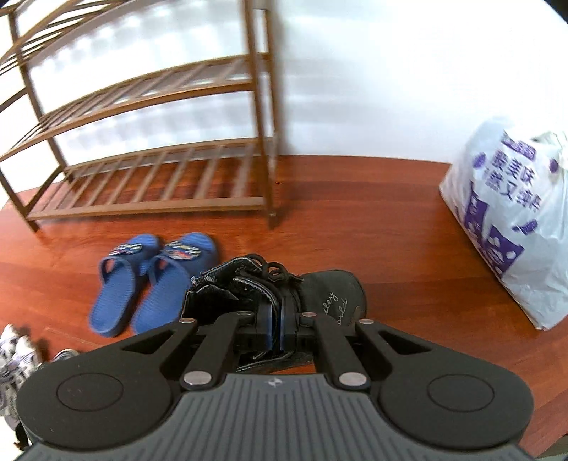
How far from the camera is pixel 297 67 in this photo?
448mm

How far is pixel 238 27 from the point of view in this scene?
38.5 centimetres

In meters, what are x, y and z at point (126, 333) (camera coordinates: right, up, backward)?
(-0.228, -0.148, -0.335)

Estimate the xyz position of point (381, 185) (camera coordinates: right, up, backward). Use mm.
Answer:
(219, 106, -520)

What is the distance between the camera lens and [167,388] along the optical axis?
49 millimetres

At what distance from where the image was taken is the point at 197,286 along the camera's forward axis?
12.5 cm

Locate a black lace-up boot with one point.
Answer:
(329, 294)

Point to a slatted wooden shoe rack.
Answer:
(149,191)

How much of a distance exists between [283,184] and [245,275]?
1.407 ft

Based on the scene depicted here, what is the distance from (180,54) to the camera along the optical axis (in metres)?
0.421

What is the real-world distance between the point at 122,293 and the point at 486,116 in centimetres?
86.4

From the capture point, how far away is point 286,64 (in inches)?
17.48

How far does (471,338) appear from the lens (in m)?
0.292

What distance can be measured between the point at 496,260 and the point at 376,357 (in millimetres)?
387

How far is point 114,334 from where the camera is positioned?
12.64 inches

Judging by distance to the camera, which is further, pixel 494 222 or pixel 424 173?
pixel 424 173

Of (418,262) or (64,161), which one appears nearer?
(418,262)

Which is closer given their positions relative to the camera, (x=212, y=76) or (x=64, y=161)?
(x=212, y=76)

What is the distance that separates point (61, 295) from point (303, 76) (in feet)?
2.128
